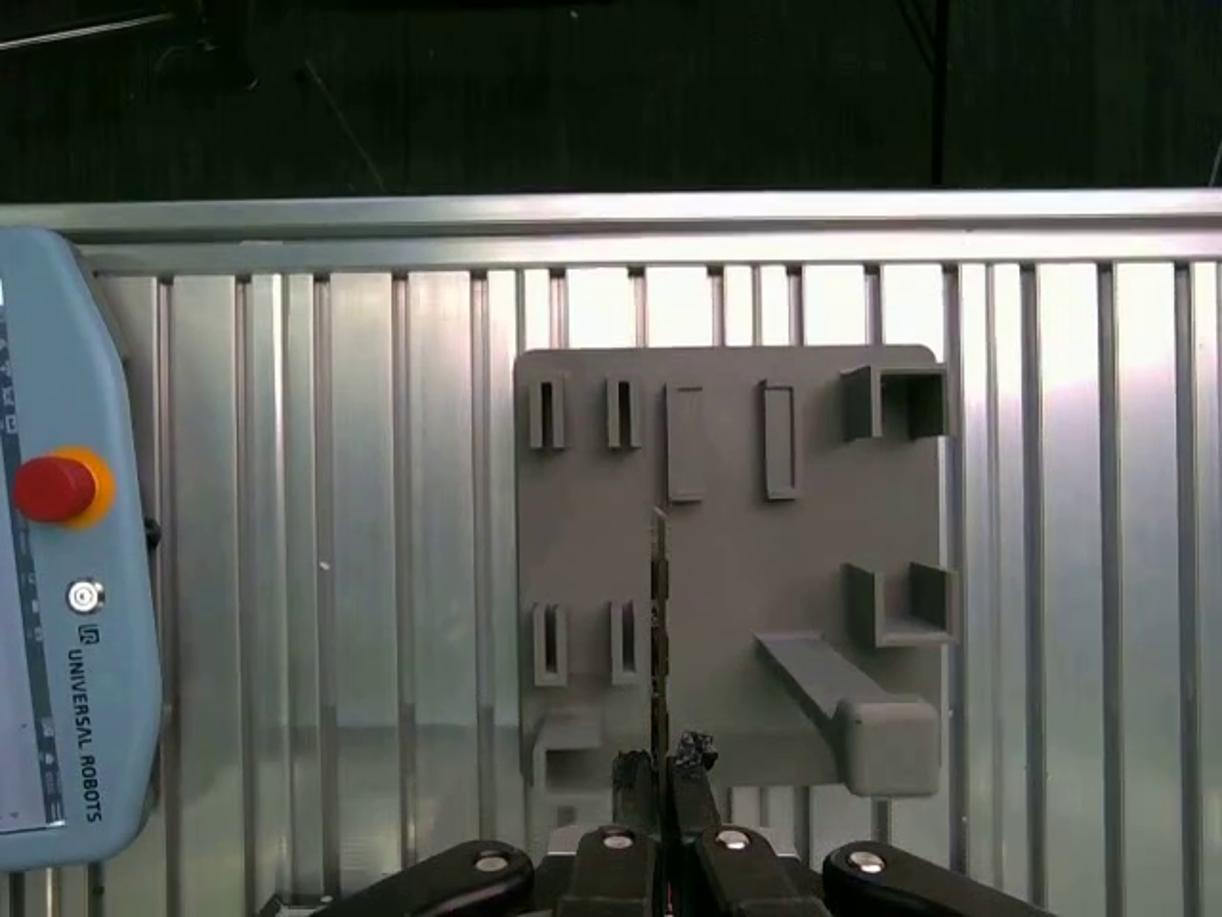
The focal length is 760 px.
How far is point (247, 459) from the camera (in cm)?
37.4
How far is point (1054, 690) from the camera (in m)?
0.38
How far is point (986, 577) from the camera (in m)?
0.38
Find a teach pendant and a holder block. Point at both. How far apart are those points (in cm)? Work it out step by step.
Teach pendant: at (67, 575), depth ≈ 33.9 cm
Holder block: at (764, 554), depth ≈ 37.1 cm
Difference in the image plane ≈ 32.2 cm
Depth difference = 37.1 − 33.9 = 3.2 cm
Total distance = √(difference in the image plane² + depth difference²) = √(32.2² + 3.2²) = 32.4 cm
